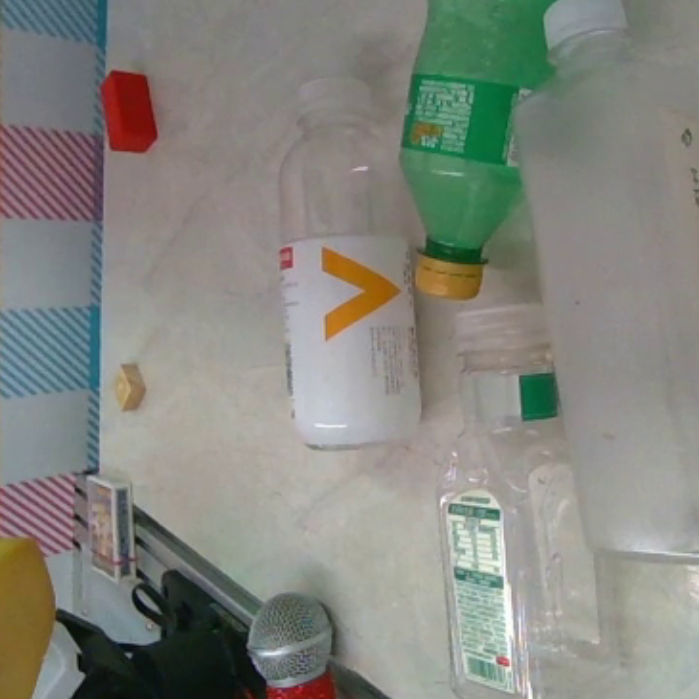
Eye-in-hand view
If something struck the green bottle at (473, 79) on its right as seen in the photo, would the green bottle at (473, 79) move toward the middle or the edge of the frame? The middle
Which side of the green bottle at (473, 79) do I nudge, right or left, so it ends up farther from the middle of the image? Left
